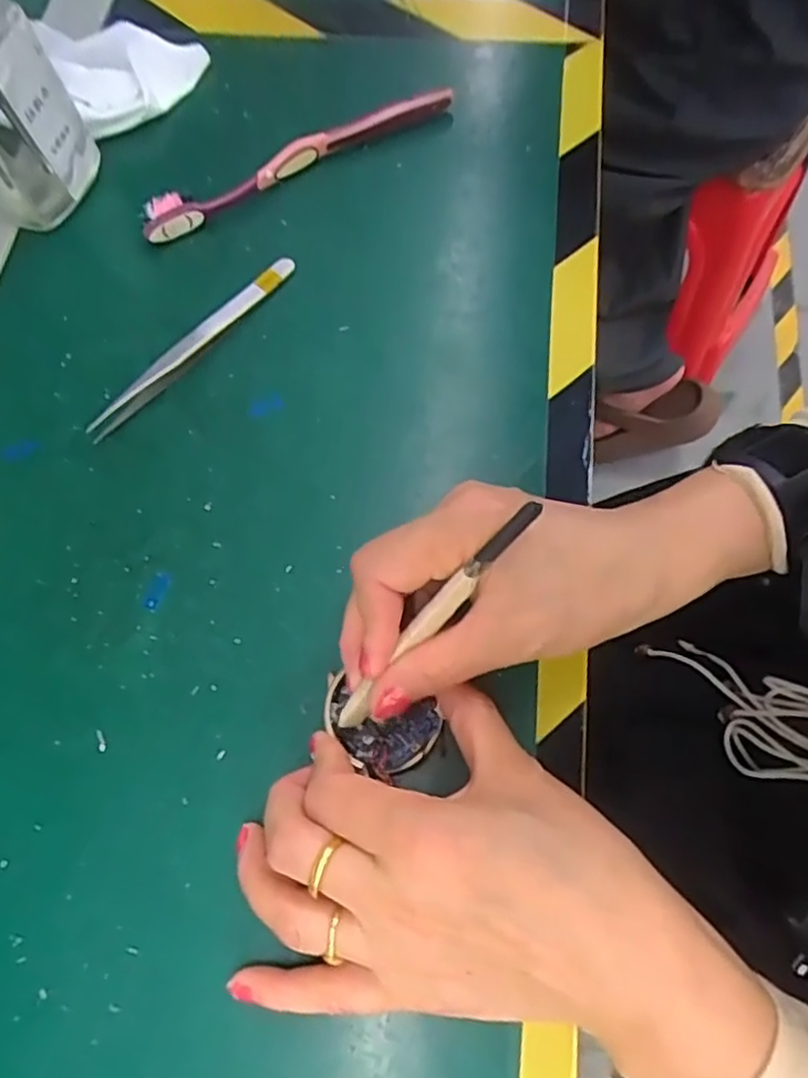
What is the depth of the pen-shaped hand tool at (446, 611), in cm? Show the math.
Opposite edges: (533, 500), (340, 728)
Physical size parallel to the image plane ≈ 10.0 cm
Size in the image = sqrt((533 - 340)^2 + (728 - 500)^2) = 299 px
Focal length ≈ 700 px
Distance = focal length * physical size / size in the image = 700 * 10.0 / 299 = 23.4 cm
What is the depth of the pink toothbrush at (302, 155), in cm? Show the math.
Opposite edges: (143, 227), (451, 101)
Physical size parallel to the image plane ≈ 17.5 cm
Size in the image = sqrt((451 - 143)^2 + (227 - 101)^2) = 333 px
Distance = focal length * physical size / size in the image = 700 * 17.5 / 333 = 36.8 cm
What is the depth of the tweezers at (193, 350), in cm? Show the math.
Opposite edges: (94, 434), (290, 258)
Physical size parallel to the image plane ≈ 12.5 cm
Size in the image = sqrt((290 - 94)^2 + (434 - 258)^2) = 263 px
Distance = focal length * physical size / size in the image = 700 * 12.5 / 263 = 33.3 cm
